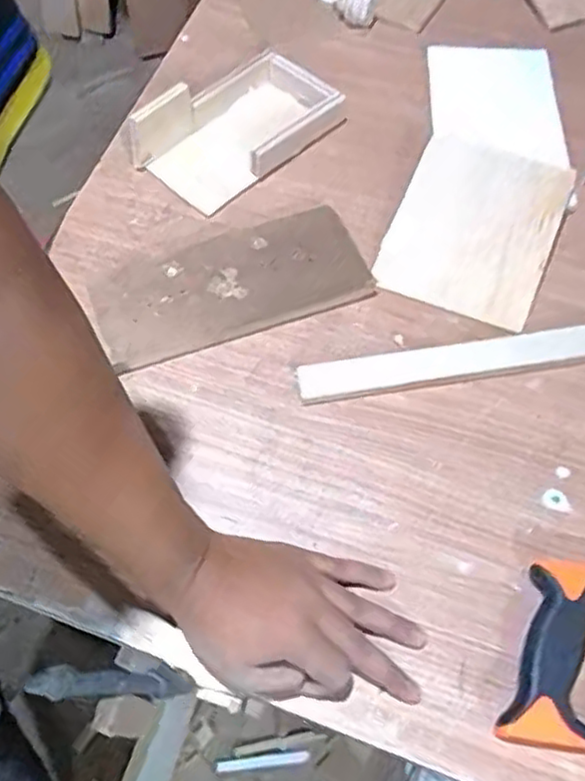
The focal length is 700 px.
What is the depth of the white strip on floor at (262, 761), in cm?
108.6
